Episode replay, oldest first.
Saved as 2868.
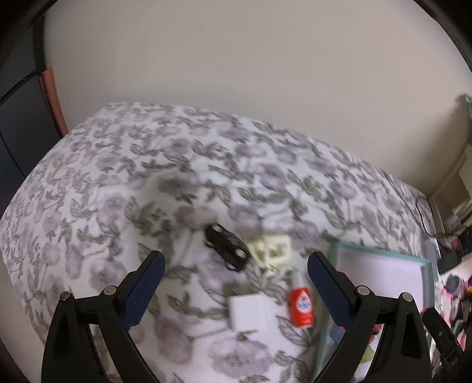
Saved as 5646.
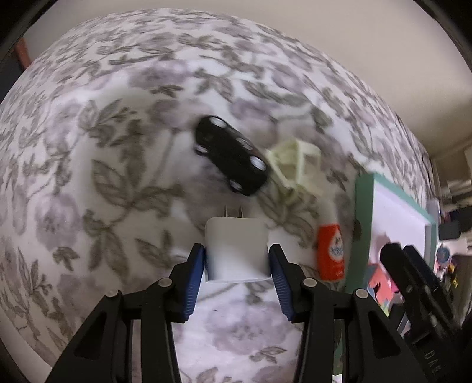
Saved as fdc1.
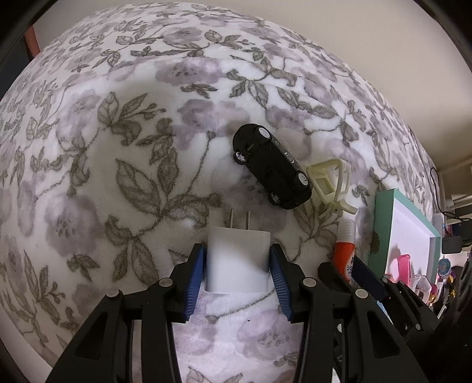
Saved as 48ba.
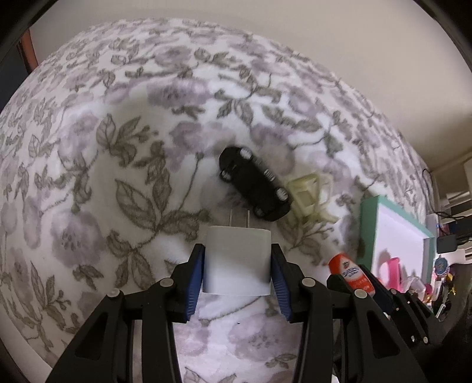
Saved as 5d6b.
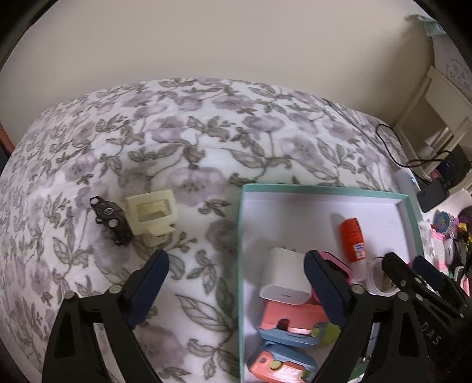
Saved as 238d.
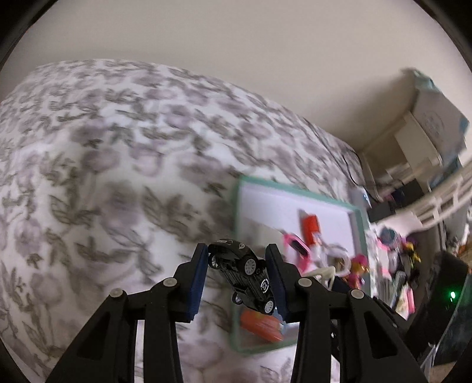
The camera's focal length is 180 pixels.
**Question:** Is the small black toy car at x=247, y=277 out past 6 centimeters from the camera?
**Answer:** yep

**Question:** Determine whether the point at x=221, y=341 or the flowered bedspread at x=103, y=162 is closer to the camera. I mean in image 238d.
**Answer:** Looks like the point at x=221, y=341.

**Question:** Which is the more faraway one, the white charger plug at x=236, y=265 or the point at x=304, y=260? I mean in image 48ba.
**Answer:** It's the point at x=304, y=260.

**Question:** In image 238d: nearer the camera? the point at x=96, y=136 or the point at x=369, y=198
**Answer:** Closer: the point at x=96, y=136

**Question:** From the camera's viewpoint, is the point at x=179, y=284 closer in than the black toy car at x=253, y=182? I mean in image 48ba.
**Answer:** yep

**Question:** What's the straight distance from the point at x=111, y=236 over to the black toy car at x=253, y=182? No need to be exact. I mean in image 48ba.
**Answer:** Close to 13 centimeters.

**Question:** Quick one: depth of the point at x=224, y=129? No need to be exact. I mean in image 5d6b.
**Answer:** It's roughly 25 centimeters from the lens.

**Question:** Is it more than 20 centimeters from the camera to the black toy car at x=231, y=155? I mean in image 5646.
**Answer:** nope

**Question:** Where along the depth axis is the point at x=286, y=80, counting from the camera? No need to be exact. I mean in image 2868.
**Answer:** Roughly 36 centimeters from the viewpoint.

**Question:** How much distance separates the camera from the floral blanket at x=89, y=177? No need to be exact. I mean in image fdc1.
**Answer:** The depth is 12 centimeters.

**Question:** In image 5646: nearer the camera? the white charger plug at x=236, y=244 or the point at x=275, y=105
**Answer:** The white charger plug at x=236, y=244 is closer to the camera.

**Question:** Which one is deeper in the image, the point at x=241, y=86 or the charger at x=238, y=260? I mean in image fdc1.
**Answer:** The point at x=241, y=86, it's more distant.

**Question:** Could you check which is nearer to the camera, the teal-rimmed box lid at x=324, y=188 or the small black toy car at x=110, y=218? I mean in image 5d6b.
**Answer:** The small black toy car, by the look of it.

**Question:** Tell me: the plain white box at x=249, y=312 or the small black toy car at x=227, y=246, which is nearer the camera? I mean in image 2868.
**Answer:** The plain white box is in front.

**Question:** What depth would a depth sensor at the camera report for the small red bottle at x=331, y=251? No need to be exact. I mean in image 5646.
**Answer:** Its depth is about 14 centimeters.

